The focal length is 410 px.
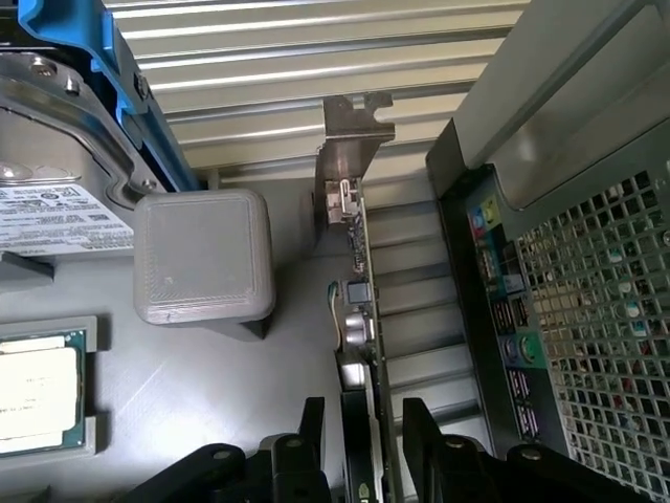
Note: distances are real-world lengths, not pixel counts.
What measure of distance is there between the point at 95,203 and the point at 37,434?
121 mm

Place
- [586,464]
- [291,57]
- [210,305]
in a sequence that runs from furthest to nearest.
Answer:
[291,57], [586,464], [210,305]

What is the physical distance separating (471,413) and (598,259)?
4.64 inches

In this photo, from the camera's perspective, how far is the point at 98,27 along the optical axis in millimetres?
84

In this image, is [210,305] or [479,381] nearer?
[210,305]

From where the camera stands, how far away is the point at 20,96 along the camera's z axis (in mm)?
86

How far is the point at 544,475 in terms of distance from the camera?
86 millimetres

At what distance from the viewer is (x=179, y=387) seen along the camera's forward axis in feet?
0.676

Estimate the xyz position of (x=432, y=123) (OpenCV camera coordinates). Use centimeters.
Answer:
(6.3, -8.6, 26.4)

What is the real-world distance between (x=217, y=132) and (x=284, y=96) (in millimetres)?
48

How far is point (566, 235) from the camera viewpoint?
6.11 inches

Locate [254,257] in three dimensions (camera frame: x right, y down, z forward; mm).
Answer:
(-16, 0, 84)

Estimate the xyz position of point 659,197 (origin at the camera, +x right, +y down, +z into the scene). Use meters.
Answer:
(0.091, -0.017, 0.114)

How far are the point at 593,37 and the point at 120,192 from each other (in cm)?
14.9

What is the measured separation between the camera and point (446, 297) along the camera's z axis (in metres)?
0.236

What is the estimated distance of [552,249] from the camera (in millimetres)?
164

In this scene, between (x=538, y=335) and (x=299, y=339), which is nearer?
(x=538, y=335)

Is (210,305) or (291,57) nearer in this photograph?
(210,305)

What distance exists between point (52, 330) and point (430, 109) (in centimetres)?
24.8

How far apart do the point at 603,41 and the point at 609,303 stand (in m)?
0.082

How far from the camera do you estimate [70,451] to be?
0.185 metres

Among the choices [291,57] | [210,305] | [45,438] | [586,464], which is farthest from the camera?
[291,57]

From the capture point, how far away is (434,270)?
239 mm
